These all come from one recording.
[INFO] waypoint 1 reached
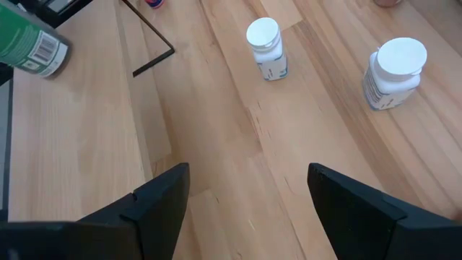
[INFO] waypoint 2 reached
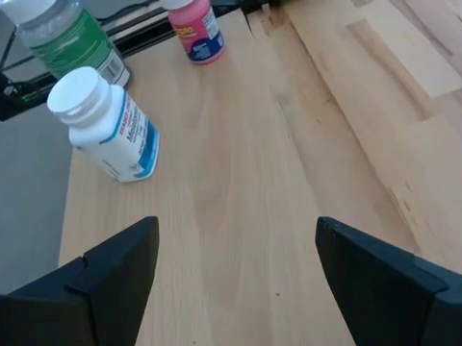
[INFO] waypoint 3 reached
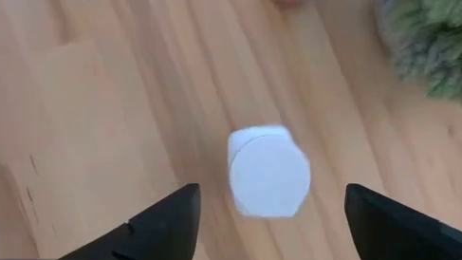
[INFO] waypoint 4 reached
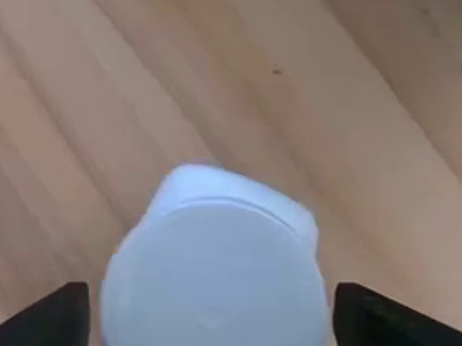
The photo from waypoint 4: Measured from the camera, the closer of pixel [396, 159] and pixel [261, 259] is pixel [261, 259].
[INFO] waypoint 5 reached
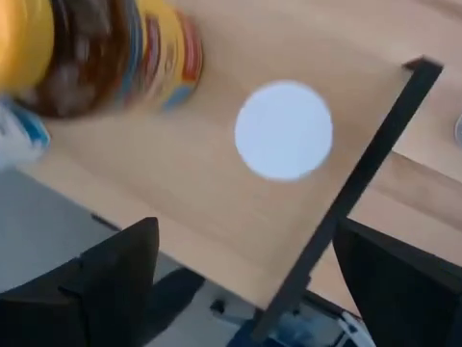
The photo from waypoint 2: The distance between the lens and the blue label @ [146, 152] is 236 millimetres.
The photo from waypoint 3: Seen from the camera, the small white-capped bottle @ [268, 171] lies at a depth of 144 millimetres.
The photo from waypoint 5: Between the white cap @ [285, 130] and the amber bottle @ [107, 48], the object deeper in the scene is the white cap.
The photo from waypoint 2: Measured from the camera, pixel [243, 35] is 300 millimetres away.
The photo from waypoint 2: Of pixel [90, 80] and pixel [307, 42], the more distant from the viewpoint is pixel [307, 42].
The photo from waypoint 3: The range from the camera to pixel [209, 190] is 227 millimetres.
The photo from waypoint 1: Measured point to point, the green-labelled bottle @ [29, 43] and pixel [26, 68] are 35 millimetres apart.
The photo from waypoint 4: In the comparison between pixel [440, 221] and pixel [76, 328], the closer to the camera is pixel [76, 328].
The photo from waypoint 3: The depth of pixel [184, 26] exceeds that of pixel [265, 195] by 85 millimetres.
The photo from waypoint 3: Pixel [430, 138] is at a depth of 233 millimetres.
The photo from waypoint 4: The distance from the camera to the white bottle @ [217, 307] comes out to 98 millimetres.
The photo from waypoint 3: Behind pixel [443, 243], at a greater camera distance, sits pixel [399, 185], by 171 millimetres.
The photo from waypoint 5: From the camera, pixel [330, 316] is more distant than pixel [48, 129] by 138 millimetres.
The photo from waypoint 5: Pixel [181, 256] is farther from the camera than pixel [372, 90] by 66 millimetres.
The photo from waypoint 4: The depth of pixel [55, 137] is 171 millimetres.
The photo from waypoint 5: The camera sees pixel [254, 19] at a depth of 192 millimetres.
